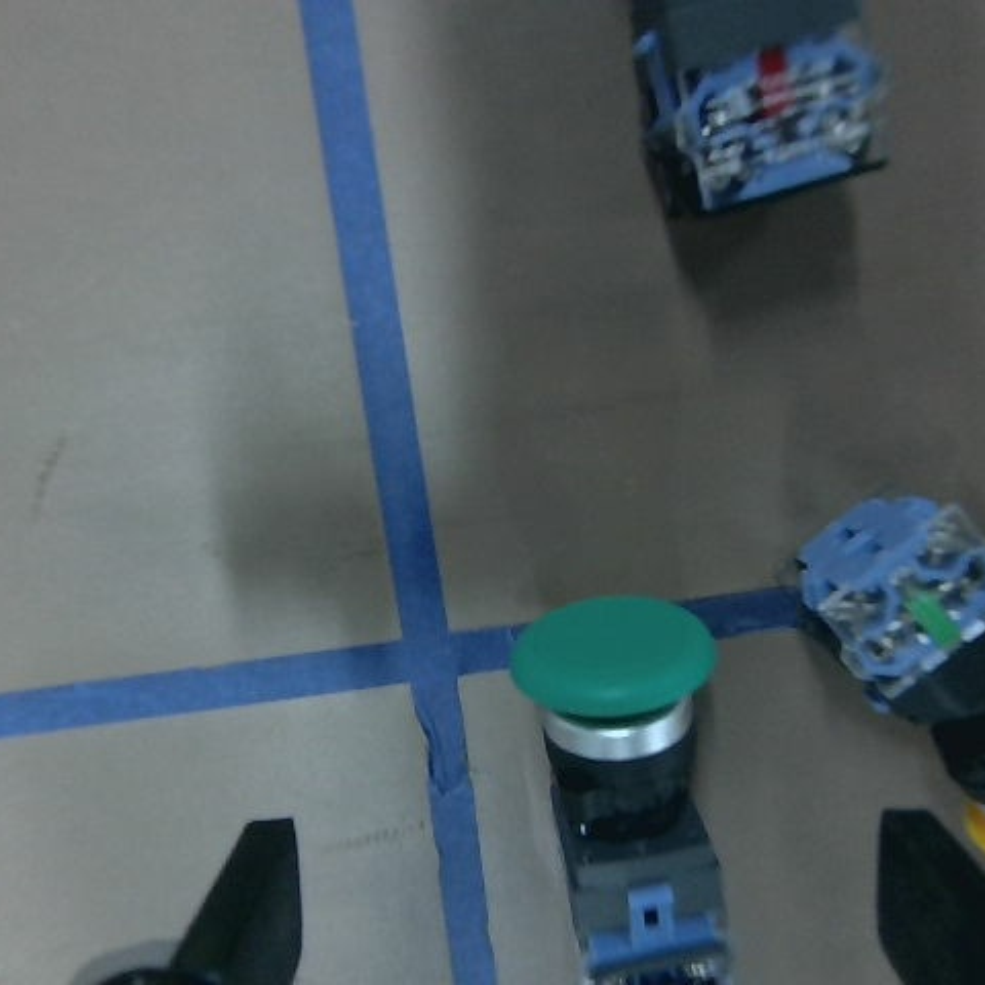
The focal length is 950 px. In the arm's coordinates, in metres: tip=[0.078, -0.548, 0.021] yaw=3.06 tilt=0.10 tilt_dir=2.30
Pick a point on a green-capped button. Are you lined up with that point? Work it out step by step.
Green-capped button: at (604, 657)
Where the gripper would land: (566, 788)
Gap right in the image ≈ 0.007 m
Gap up in the image ≈ 0.025 m
Image right, in the arm's axes = (cos(yaw), sin(yaw)) = (cos(3.06), sin(3.06)) = (-0.997, 0.082)
Image up, in the arm's axes = (-sin(yaw), cos(yaw)) = (-0.082, -0.997)
Move = gap right × image right + gap up × image up = 0.007 × (-0.997, 0.082) + 0.025 × (-0.082, -0.997) = (-0.009, -0.024) m
Goal = tip + move = (0.078, -0.548) + (-0.009, -0.024) = (0.069, -0.572) m
Distance to move = √((-0.009)² + (-0.024)²) = 0.026 m
Lined up (within 0.02 m)? 0.026 ≥ 0.02, so no
